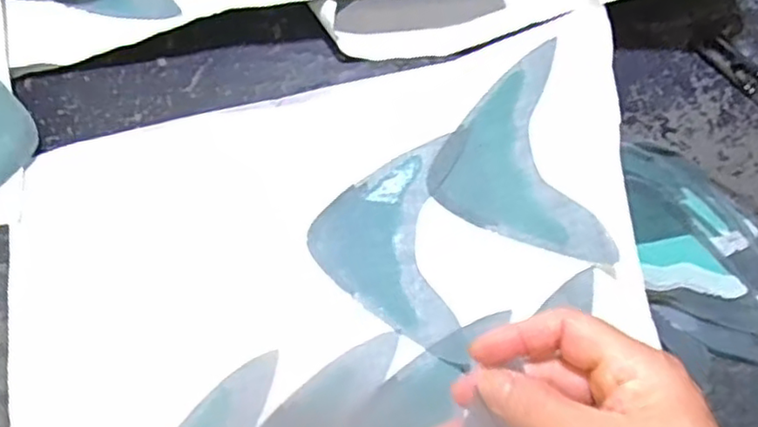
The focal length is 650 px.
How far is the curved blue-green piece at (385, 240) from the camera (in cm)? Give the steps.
Edges: (426, 143), (426, 347)
Physical size: about 16.4 cm
Size in pixels = 347 - 143 = 204 px
Depth = focal length * physical size / size in pixels = 650 * 16.4 / 204 = 52.3 cm
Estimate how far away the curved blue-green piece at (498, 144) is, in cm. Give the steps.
Edges: (543, 43), (610, 265)
Physical size: about 18.3 cm
Size in pixels = sqrt((610 - 543)^2 + (265 - 43)^2) = 232 px
Depth = focal length * physical size / size in pixels = 650 * 18.3 / 232 = 51.3 cm
